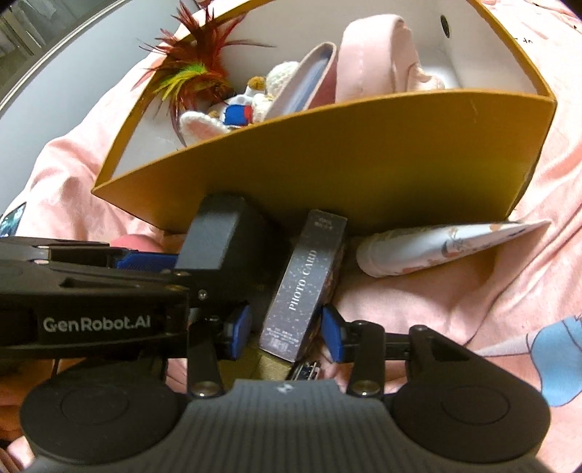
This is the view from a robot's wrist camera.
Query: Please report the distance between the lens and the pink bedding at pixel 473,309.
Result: around 11.6 cm
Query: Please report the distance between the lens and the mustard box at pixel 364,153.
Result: around 10.4 cm
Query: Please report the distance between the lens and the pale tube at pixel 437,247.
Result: around 10.9 cm
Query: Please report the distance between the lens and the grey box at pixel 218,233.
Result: around 14.4 cm
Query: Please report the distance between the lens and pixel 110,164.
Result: around 20.0 cm
